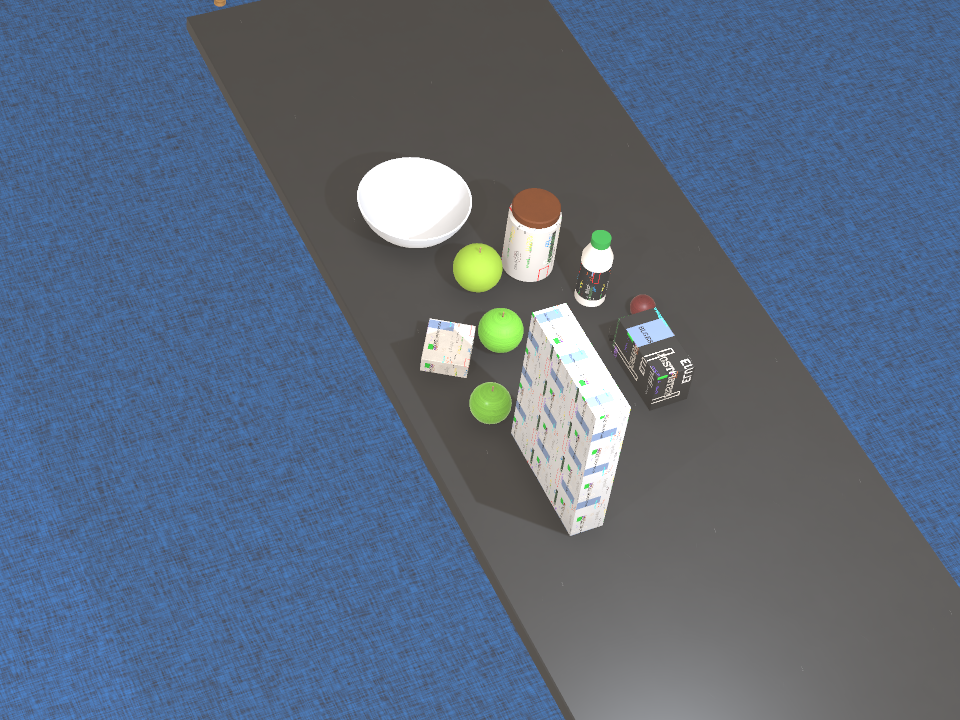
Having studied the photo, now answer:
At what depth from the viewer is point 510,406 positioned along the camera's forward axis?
3.157 metres

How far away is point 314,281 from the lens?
4.514 metres

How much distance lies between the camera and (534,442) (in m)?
3.091

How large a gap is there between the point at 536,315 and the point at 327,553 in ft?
4.116

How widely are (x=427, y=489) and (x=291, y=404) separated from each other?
33.3 cm

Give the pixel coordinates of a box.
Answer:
[569, 418]

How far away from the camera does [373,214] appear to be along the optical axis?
340.0 cm

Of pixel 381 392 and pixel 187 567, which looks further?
pixel 381 392

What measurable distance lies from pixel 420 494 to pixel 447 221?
0.915 meters

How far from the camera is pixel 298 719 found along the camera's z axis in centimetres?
384.9

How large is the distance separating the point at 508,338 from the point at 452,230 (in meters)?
0.218

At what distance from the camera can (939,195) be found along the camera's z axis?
485.8 cm

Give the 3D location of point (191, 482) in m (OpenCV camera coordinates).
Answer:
(-0.554, 0.235, 4.156)

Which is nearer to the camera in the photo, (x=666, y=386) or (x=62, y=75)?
(x=666, y=386)

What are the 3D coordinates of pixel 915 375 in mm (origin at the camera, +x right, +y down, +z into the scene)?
(907, 32, 4508)

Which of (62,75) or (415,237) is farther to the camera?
(62,75)

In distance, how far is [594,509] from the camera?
303.4 cm

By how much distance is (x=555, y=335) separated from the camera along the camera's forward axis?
9.643 feet

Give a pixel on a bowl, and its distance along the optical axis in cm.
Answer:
[414,201], 344.2 cm
